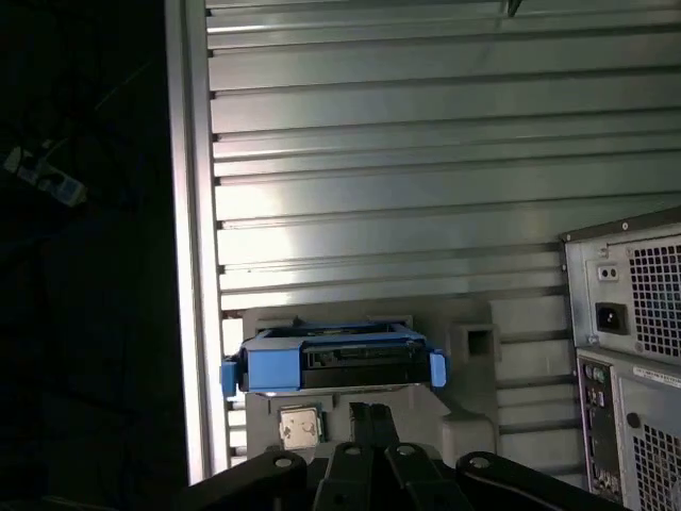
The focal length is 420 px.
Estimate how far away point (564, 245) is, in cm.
37.0
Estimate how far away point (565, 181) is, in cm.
38.3
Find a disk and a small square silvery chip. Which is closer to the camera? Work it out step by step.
Disk: at (336, 363), depth ≈ 21.6 cm
Small square silvery chip: at (301, 426), depth ≈ 34.5 cm
Comparison: 21.6 < 34.5
Closer to the camera: disk
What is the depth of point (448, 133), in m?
0.383
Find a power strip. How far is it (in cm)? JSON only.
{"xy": [44, 176], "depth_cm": 116.1}
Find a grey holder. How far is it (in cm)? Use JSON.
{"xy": [468, 426], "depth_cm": 22.6}
